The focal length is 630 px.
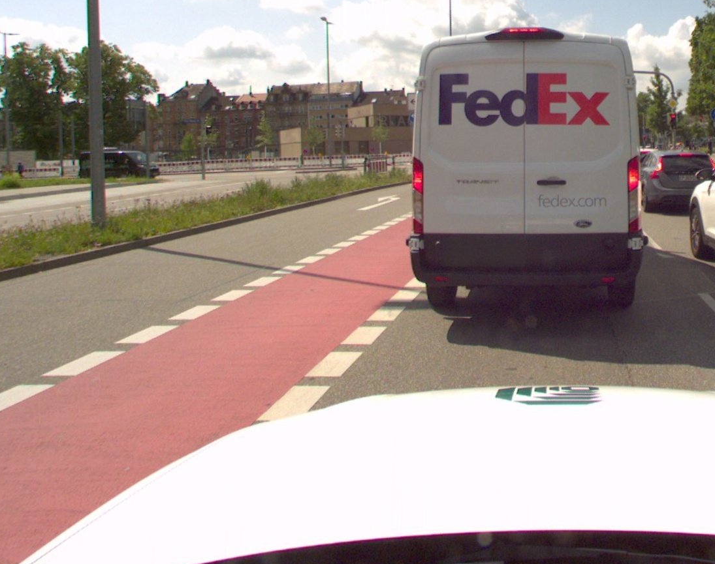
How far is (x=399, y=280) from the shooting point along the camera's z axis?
7.72 metres

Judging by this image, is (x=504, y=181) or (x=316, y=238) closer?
(x=504, y=181)

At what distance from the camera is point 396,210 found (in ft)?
52.1

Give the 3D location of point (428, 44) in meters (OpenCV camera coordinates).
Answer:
(0.58, -1.99, 5.27)

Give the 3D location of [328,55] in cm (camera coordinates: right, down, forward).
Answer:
(-242, -1860, 5346)

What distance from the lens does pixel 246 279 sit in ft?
27.4

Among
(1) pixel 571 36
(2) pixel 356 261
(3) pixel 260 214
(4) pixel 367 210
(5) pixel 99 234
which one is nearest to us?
(1) pixel 571 36

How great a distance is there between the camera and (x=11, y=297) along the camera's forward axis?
812cm

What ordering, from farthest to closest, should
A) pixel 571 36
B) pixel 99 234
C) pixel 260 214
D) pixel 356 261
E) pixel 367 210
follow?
1. pixel 367 210
2. pixel 260 214
3. pixel 99 234
4. pixel 356 261
5. pixel 571 36

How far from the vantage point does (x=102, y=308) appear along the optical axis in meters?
7.28

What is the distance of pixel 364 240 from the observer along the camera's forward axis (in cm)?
1099

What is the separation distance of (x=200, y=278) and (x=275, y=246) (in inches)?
92.5

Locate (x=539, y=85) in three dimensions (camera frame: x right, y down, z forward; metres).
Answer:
(1.47, -1.57, 4.92)

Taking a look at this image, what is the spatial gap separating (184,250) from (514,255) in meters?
7.03

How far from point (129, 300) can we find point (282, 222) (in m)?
7.07

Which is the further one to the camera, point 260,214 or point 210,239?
point 260,214

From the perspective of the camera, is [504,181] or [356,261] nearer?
[504,181]

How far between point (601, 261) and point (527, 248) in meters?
0.62

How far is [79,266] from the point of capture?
9.76 metres

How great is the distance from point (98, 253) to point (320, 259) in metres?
3.33

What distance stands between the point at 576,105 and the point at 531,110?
0.39m

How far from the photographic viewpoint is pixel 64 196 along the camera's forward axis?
28440 mm

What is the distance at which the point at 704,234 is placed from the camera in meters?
7.51
